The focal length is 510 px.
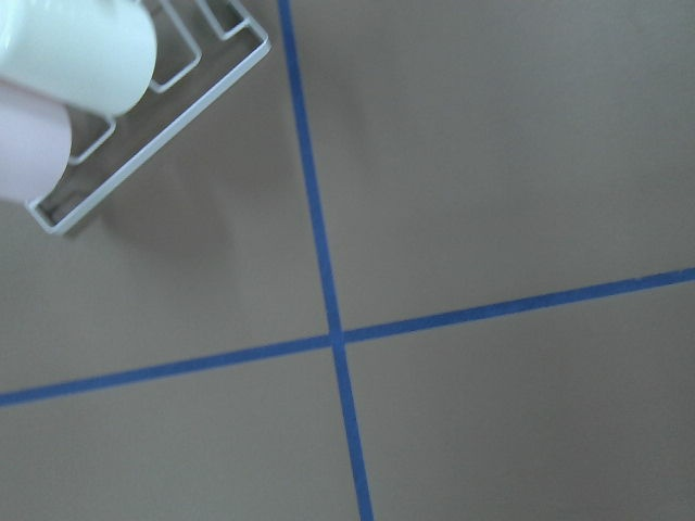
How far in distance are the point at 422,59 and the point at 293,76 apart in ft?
0.348

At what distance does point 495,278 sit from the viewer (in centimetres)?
39.1

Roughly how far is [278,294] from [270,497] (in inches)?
6.04

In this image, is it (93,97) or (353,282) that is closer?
(93,97)

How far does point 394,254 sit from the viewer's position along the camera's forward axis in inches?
15.58

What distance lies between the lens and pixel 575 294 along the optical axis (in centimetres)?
38.8

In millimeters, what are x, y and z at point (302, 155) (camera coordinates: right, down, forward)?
(-37, -87, 406)

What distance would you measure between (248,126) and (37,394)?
0.885 feet

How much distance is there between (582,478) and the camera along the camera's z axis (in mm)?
375

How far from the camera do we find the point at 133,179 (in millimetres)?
409

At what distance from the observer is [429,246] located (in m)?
0.395

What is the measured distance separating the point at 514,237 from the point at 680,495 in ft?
0.741

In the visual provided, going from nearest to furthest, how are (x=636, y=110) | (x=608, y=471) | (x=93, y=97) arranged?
(x=93, y=97) → (x=608, y=471) → (x=636, y=110)

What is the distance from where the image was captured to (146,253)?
1.323 feet

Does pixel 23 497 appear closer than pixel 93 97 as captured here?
No

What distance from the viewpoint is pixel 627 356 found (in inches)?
15.04

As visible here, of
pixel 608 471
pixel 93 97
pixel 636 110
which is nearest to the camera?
pixel 93 97

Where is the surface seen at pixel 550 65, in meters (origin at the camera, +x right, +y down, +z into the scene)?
(0.163, -0.160, 0.407)

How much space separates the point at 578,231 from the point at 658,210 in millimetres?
65

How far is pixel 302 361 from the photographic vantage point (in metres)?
0.390

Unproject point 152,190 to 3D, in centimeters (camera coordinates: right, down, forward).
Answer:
(-15.8, -5.9, 40.7)

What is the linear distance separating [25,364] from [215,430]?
16.1cm

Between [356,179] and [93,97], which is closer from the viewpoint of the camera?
[93,97]
